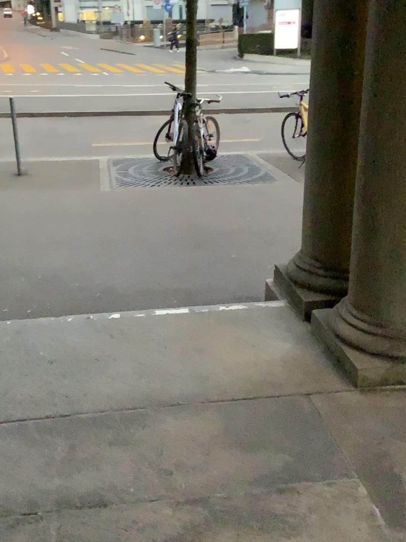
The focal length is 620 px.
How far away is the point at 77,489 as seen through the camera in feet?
6.76

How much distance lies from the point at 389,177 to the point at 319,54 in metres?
0.84

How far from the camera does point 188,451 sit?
7.39 feet

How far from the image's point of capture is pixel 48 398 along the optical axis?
2562 millimetres

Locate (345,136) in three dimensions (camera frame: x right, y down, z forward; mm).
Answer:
(716, -676, 3103)

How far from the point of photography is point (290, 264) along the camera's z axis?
340 cm

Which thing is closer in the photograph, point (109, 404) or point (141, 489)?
point (141, 489)

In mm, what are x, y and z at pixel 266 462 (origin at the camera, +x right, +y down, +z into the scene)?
(220, 663, 2198)

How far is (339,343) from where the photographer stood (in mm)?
2749

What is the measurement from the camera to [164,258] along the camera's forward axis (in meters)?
4.65

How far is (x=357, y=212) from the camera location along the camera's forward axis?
2.62m

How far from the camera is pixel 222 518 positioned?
6.40 ft

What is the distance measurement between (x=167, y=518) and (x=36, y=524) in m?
0.40

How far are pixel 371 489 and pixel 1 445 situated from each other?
1.30 m

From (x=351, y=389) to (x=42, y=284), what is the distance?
92.3 inches

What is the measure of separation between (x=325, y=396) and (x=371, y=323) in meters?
0.39

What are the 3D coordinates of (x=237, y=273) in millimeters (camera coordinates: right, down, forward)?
(248, 17, 4457)

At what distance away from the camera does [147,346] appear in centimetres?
301

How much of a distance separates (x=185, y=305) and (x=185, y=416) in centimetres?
158
